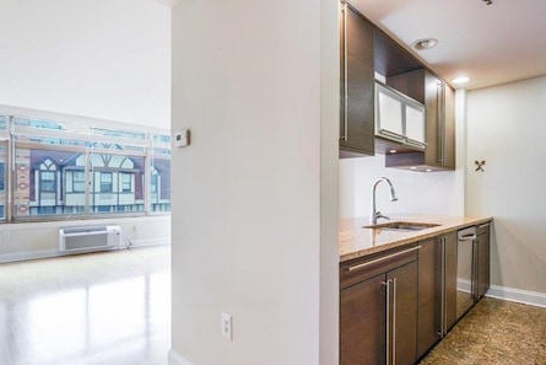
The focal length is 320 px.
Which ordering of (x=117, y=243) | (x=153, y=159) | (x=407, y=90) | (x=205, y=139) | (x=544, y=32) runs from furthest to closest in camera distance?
(x=153, y=159) → (x=117, y=243) → (x=407, y=90) → (x=544, y=32) → (x=205, y=139)

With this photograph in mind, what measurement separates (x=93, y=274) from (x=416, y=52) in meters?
4.92

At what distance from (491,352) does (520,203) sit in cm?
190

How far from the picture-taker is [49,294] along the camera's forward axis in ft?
12.2

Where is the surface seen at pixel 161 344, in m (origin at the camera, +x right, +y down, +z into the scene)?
(-0.88, 1.28, 2.48)

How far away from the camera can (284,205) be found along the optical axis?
4.63 feet

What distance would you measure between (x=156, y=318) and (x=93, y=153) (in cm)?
490

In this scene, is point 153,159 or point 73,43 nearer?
point 73,43

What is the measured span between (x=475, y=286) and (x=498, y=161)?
147 centimetres

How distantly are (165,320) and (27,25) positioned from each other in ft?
9.59

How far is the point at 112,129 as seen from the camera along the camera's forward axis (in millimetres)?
6938

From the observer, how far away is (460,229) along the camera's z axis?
2.71m

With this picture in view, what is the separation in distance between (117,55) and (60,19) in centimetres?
79

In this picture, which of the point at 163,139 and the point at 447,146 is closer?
the point at 447,146

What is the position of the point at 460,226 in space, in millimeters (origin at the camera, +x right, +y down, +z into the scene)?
(1565, 374, 2670)

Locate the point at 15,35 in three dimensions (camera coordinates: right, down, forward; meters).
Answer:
(-2.42, -1.38, 3.04)

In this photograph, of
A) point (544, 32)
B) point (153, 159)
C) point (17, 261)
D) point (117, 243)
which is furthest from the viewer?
point (153, 159)

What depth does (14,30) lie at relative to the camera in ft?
9.67

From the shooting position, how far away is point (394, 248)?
1777mm

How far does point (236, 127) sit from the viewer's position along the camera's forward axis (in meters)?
1.67

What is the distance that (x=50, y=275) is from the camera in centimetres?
453

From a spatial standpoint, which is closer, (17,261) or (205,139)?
(205,139)

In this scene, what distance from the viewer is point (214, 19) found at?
183 cm
